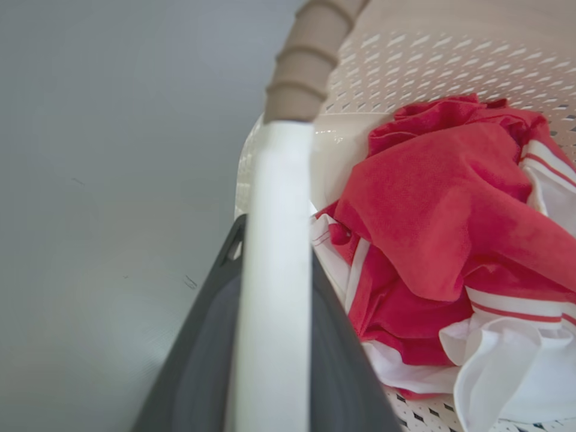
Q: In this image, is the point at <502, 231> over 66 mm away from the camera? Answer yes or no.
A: yes
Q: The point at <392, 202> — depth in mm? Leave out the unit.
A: 161
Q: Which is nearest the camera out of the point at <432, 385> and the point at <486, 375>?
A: point at <486, 375>
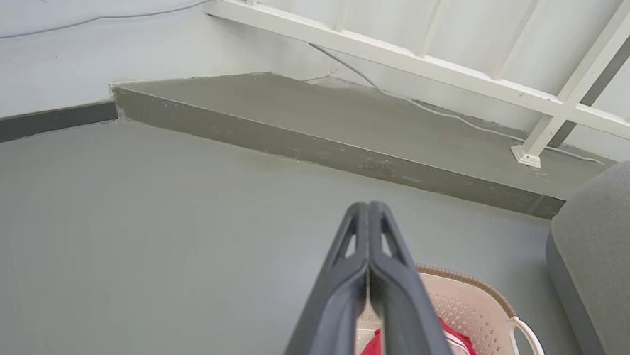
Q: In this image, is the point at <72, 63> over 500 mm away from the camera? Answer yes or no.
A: yes
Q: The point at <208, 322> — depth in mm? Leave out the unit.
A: 508
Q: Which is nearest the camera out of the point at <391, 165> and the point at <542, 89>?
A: point at <391, 165>
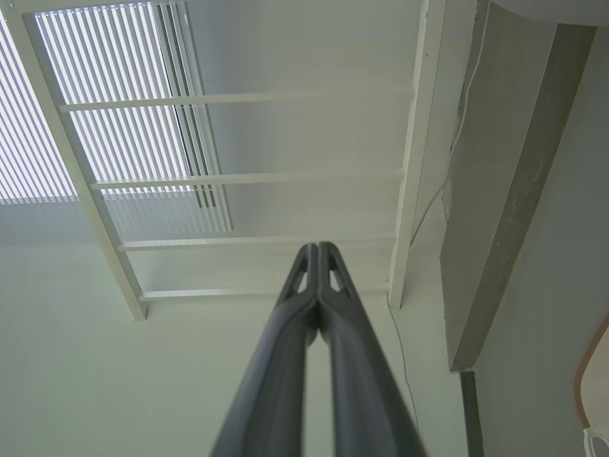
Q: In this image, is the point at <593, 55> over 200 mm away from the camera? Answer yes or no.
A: yes
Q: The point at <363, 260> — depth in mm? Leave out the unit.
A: 1047
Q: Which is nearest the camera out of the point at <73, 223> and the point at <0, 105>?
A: point at <0, 105>
